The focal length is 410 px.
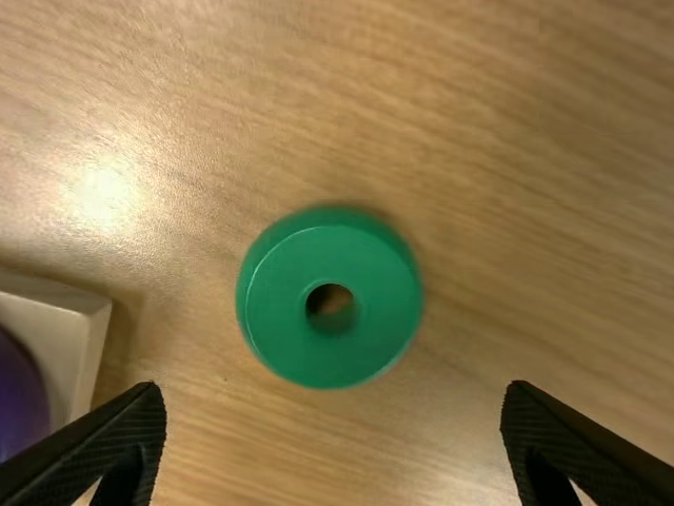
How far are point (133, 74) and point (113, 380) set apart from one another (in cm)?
10.1

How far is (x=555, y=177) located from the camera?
0.444 feet

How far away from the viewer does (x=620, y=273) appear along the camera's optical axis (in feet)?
0.47

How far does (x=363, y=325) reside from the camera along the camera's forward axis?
123mm

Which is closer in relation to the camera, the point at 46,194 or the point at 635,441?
the point at 46,194

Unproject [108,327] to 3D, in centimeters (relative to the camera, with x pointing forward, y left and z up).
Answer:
(13.8, 7.5, -2.5)

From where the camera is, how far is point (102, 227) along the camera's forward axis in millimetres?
130

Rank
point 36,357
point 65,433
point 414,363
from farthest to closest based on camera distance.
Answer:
point 414,363, point 36,357, point 65,433

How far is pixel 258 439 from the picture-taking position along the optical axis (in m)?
0.15

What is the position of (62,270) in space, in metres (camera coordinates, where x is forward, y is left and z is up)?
(0.133, 0.088, -0.005)

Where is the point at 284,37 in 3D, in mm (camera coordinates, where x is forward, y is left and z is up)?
(121, 14, 65)

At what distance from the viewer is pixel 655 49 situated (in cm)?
12.8

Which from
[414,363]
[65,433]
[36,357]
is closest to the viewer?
[65,433]

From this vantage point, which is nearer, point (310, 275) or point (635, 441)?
point (310, 275)

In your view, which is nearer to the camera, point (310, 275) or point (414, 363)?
point (310, 275)

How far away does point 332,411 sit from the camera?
150mm

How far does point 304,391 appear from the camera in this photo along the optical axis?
0.484ft

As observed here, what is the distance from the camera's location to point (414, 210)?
13.5 cm

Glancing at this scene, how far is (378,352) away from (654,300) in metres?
0.11

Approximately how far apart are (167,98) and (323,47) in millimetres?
49

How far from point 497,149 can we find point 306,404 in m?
0.11

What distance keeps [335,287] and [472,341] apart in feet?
0.18

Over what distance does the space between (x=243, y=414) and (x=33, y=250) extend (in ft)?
0.29
